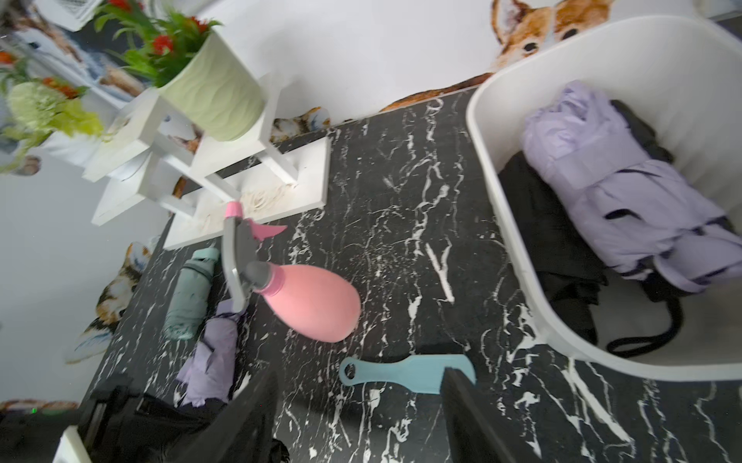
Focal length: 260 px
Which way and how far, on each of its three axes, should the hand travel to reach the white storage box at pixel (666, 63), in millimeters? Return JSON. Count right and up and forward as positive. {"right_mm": 247, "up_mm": 110, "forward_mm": 187}
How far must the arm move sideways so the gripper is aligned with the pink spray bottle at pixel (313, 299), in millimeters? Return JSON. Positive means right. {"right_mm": -54}
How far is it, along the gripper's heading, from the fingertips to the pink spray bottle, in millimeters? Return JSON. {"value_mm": 165}
